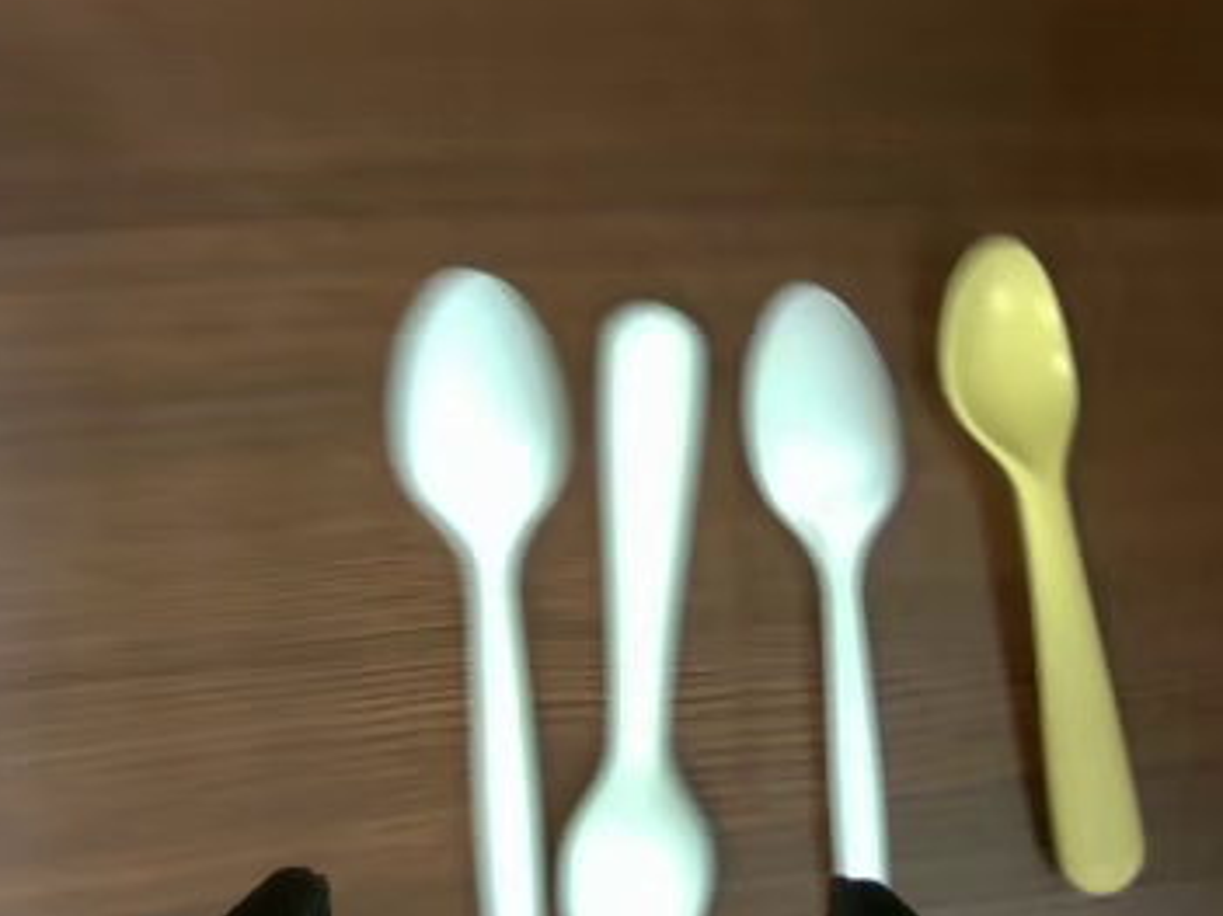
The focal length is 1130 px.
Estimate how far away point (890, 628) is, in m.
0.276
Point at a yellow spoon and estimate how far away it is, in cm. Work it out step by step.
Pixel: (1008, 353)
Edge pixels: (982, 243), (1111, 888)
Size in pixels = sqrt((1111 - 982)^2 + (888 - 243)^2) = 658 px
Physical size: about 16.0 cm
Distance = focal length * physical size / size in pixels = 1130 * 16.0 / 658 = 27.5 cm
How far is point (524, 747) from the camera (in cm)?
26.1
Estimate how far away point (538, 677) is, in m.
0.263
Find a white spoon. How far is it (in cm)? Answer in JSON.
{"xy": [472, 412], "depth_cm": 25.8}
